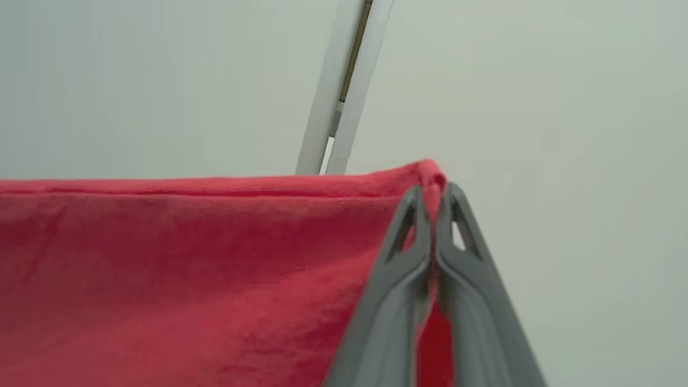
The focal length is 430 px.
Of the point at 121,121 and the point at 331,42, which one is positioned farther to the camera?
the point at 121,121

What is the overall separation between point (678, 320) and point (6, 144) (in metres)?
1.20

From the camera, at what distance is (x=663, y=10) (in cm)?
55.3

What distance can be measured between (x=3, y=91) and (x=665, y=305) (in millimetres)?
1202

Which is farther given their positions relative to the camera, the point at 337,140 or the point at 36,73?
the point at 36,73

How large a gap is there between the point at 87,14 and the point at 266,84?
353 mm

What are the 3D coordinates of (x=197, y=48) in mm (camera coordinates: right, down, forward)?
(-245, -248, 757)

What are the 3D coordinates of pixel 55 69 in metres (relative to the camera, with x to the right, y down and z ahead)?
(-0.511, -0.223, 0.831)

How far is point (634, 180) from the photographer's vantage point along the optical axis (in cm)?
59.3

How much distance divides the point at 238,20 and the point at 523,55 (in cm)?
47.1

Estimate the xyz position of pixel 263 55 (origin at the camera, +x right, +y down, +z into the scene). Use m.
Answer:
(-0.132, -0.230, 0.729)

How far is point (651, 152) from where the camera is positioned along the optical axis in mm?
582

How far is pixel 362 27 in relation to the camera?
26.94 inches

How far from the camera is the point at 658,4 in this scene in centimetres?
55.3

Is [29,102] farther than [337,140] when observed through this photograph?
Yes

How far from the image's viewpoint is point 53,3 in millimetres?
815

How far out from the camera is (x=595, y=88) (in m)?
0.59

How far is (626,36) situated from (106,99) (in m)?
0.88

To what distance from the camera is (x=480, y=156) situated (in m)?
0.65

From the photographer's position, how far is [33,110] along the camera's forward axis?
2.799 ft

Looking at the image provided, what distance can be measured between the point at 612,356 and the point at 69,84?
1.03m
